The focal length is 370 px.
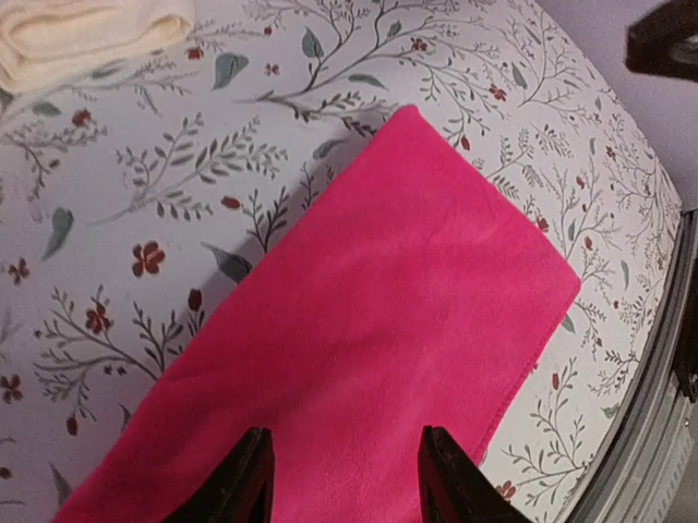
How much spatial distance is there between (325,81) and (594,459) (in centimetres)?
32.0

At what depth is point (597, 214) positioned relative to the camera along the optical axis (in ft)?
0.882

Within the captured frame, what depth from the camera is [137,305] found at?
0.477 feet

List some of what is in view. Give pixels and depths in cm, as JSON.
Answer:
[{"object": "hot pink towel", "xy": [371, 316], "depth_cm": 15.9}]

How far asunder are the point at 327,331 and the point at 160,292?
2.99 inches

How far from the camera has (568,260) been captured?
239mm

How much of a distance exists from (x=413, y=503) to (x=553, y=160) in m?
0.268

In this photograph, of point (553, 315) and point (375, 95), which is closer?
point (553, 315)

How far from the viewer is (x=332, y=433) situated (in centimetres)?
13.9

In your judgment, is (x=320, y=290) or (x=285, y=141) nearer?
(x=320, y=290)

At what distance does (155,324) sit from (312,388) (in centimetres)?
7.3

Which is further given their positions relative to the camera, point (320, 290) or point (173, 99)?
point (173, 99)

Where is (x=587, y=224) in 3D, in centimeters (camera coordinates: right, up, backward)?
(19.7, 2.6, -25.9)

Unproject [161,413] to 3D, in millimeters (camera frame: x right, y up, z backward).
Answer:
(-71, -61, -123)

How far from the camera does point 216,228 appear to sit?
167 millimetres

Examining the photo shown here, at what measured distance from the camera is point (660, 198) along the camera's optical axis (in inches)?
13.22

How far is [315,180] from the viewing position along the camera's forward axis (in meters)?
0.190

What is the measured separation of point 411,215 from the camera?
0.577 ft
